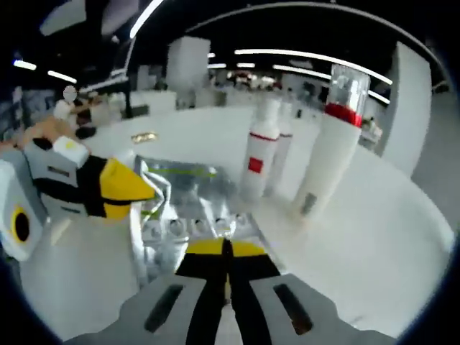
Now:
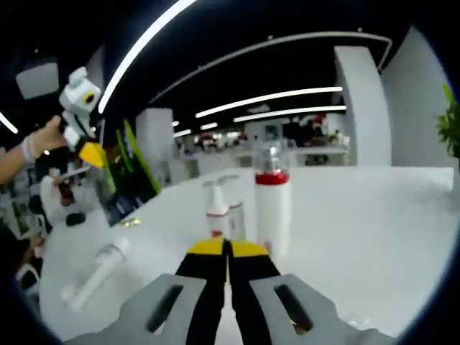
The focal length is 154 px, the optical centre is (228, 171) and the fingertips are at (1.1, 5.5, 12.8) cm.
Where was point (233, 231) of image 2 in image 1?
[272, 169]
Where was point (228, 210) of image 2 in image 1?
[278, 137]
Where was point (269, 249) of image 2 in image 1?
[311, 204]
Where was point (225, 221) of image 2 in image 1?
[271, 150]
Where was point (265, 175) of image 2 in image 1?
[341, 108]
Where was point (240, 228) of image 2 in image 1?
[278, 170]
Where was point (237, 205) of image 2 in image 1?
[288, 135]
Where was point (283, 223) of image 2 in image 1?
[337, 176]
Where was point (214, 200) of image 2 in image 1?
[266, 117]
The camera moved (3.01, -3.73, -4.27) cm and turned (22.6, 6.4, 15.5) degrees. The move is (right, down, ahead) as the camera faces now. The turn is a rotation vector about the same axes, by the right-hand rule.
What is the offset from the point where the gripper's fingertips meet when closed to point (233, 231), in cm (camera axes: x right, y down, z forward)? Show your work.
Match in image 1: (272, 169)
Lens distortion: small
Corrected for the turn = (272, 169) rotated by (-22.6, -6.4, -15.5) degrees = (262, 221)
Parallax in x = 262 − 233 = 29 px
Pixels from centre = 262 − 228 = 34 px
Depth = (focal length × move right − pixels from centre × move ahead) ÷ parallax = (154 × 3.01 − 34 × (-4.27)) ÷ 29 = (463.54 − (-145.18)) ÷ 29 = 608.72 ÷ 29 = 21.0 cm
Right of the camera ≈ 0.8 cm
Down from the camera ≈ 8.7 cm
Offset = (right, down, depth) − fingertips = (0.8, 8.7, 21.0) − (1.1, 5.5, 12.8) = (-0.3, 3.2, 8.2) cm
Between the fingers? no
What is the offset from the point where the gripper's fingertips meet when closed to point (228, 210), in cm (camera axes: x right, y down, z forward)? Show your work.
Match in image 1: (278, 137)
Lens distortion: small
Corrected for the turn = (278, 137) rotated by (-22.6, -6.4, -15.5) degrees = (256, 189)
Parallax in x = 256 − 228 = 28 px
Pixels from centre = 256 − 228 = 28 px
Depth = (focal length × move right − pixels from centre × move ahead) ÷ parallax = (154 × 3.01 − 28 × (-4.27)) ÷ 28 = (463.54 − (-119.56)) ÷ 28 = 583.1 ÷ 28 = 20.8 cm
Right of the camera = (x − centre x) × depth ÷ focal length = (228 − 228) × 20.8 ÷ 154 = 0.0 cm
Down from the camera = (y − centre y) × depth ÷ focal length = (210 − 171) × 20.8 ÷ 154 = 5.3 cm
Offset = (right, down, depth) − fingertips = (0.0, 5.3, 20.8) − (1.1, 5.5, 12.8) = (-1.1, -0.2, 8.0) cm
Between the fingers? no
